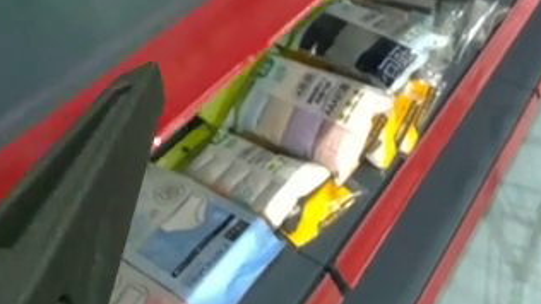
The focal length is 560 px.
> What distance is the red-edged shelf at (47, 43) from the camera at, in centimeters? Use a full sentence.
The red-edged shelf at (47, 43) has a depth from the camera of 25.3 cm.
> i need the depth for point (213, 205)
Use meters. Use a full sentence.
Point (213, 205) appears at a camera distance of 0.660 m.
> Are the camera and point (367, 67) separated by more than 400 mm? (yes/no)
Yes.
